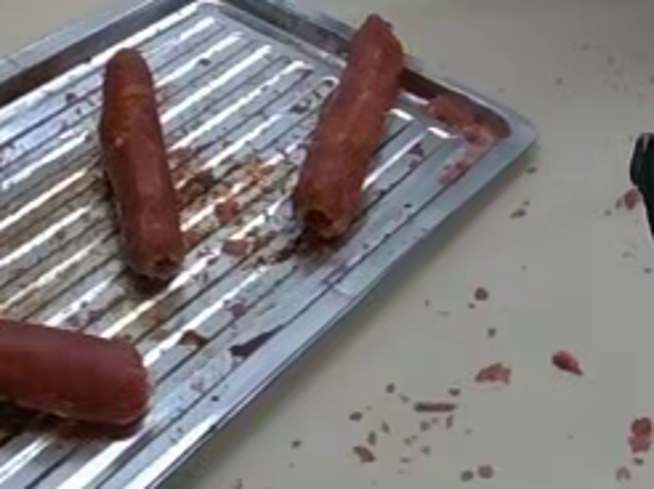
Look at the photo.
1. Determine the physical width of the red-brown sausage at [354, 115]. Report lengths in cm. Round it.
Best guess: 2 centimetres.
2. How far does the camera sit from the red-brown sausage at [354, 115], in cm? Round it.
30 centimetres, roughly.
